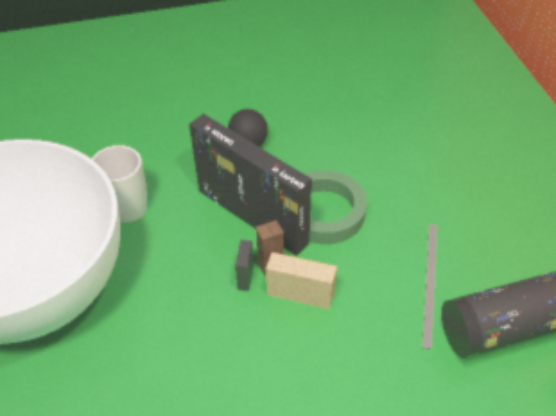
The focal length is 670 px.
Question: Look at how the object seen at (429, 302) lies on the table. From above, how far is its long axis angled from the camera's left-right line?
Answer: 80°

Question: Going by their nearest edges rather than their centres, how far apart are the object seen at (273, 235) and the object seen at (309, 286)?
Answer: 0.9 centimetres

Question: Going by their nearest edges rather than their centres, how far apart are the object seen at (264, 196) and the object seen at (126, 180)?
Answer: 6.4 centimetres

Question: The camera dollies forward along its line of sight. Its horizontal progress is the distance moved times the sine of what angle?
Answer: 42°

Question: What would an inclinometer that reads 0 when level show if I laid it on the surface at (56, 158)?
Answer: 85°

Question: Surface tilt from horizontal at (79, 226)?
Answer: 50°

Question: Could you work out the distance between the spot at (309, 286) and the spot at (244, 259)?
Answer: 8.0 centimetres

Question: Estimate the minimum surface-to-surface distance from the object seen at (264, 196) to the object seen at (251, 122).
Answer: 5.9 centimetres

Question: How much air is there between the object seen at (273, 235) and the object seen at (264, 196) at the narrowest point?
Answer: 1.6 centimetres

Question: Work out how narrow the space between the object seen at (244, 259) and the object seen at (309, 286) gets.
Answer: 2.2 centimetres

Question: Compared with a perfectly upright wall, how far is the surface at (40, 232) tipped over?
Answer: 46°

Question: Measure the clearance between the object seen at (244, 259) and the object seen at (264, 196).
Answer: 4.5 centimetres

